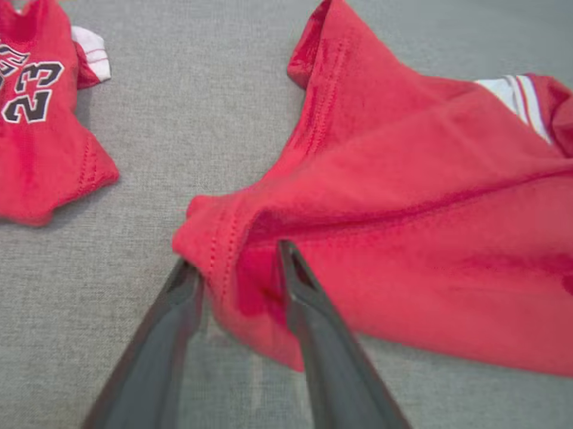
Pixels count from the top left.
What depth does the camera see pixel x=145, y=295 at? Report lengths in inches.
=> 5in
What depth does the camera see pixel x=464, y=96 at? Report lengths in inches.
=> 7in
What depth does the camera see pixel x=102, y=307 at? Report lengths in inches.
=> 5in
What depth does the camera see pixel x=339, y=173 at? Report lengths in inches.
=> 5in
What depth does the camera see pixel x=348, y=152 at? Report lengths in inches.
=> 6in
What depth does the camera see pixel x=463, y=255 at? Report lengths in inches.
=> 6in
